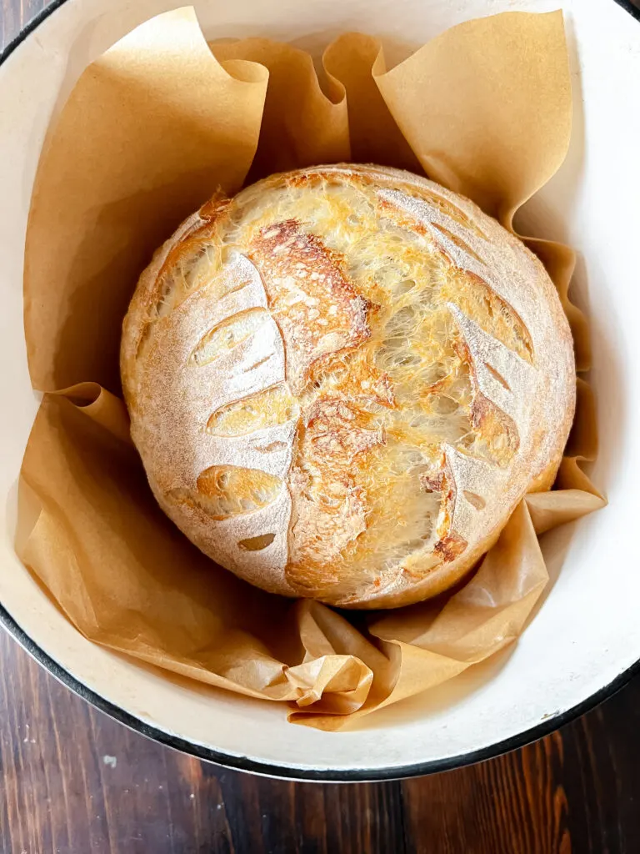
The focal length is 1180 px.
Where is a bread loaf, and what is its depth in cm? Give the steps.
Pixel: (347, 384)
Opposite edges: (125, 339), (568, 428)
Size in the image = sqrt((568 - 125)^2 + (428 - 339)^2) = 452 px
True size: about 20.0 cm
Depth = focal length * true size / size in the image = 1180 * 20.0 / 452 = 52.2 cm
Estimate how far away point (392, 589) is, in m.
0.533
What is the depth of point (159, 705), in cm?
48.0
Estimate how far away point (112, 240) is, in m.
0.565
